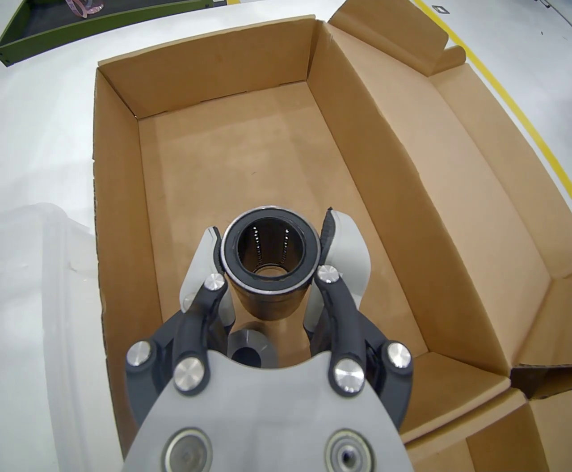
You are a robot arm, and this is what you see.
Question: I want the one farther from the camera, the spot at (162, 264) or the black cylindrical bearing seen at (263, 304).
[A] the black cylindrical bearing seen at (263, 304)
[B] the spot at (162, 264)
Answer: [B] the spot at (162, 264)

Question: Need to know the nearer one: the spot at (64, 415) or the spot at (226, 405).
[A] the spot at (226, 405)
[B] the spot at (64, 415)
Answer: [A] the spot at (226, 405)

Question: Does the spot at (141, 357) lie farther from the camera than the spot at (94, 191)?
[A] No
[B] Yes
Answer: [A] No

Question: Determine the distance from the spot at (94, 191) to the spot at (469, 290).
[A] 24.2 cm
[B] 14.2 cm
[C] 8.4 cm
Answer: [A] 24.2 cm

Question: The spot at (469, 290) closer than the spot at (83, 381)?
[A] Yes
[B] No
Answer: [A] Yes

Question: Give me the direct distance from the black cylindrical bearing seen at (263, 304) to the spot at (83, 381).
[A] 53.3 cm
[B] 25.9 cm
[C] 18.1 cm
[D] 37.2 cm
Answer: [C] 18.1 cm

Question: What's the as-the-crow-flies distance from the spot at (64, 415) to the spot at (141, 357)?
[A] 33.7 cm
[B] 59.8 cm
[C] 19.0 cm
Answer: [C] 19.0 cm

